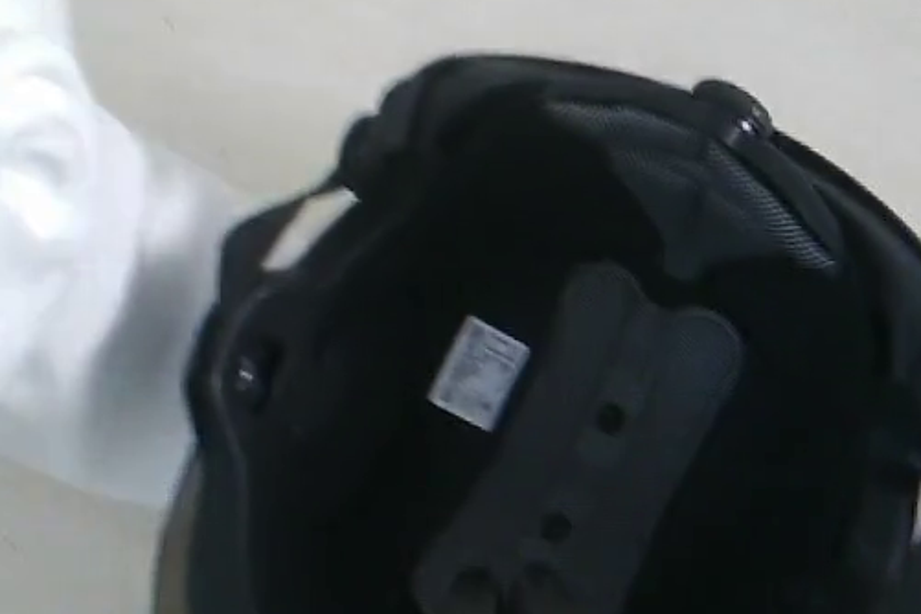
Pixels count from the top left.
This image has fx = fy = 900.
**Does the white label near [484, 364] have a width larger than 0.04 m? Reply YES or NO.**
NO

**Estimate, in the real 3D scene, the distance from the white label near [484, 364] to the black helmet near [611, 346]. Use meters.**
It's about 0.053 m.

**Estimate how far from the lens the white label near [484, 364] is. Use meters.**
Approximately 0.375 m.

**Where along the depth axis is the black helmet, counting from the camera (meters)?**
Close to 0.376 m.

